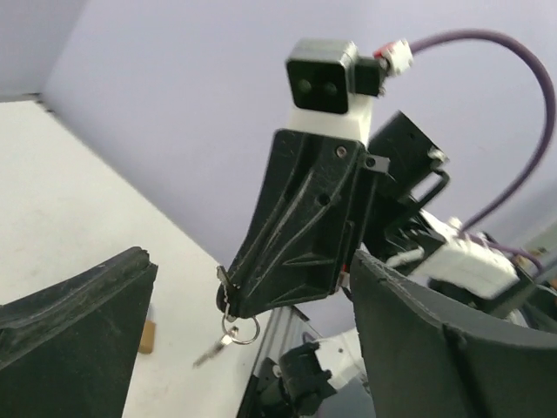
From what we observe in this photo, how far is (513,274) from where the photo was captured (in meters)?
0.47

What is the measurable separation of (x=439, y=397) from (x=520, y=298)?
49.6 cm

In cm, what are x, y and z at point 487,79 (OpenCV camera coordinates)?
(39.4, -24.4, 72.6)

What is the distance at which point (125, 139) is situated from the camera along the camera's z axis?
0.85m

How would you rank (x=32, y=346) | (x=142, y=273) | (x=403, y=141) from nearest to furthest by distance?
(x=32, y=346)
(x=142, y=273)
(x=403, y=141)

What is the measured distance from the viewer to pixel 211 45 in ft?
2.47

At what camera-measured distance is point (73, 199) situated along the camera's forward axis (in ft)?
2.19

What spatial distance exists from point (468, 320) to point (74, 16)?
0.93 metres

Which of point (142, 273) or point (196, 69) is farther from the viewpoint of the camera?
point (196, 69)

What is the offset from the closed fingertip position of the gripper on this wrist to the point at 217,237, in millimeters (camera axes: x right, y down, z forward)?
(-133, 48, 731)

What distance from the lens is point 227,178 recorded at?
0.83m

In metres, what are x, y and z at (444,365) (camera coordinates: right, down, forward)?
(0.031, 0.029, 0.071)

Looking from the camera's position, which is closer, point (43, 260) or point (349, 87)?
point (349, 87)

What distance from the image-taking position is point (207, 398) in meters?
0.57

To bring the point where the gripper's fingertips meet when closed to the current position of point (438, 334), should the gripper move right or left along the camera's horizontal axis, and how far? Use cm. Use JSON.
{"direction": "right", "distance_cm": 4.3}

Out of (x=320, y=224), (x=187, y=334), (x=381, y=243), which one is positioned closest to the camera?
(x=320, y=224)

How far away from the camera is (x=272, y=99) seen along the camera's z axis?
30.19 inches

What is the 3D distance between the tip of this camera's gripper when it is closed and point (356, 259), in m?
0.04

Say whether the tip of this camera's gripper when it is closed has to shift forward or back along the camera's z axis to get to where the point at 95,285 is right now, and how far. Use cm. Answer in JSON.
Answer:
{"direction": "back", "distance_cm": 4.9}

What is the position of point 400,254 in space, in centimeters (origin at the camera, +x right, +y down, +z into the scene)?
(10.8, 4.0, 33.8)

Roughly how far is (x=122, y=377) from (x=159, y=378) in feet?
1.56

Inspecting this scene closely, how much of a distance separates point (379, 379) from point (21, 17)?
0.83m

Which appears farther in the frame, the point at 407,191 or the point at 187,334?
the point at 187,334

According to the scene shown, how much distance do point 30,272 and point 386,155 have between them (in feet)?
1.63

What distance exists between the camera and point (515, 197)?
2.660 feet

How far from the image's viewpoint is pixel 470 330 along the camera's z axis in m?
0.07

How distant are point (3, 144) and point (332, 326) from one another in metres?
0.78
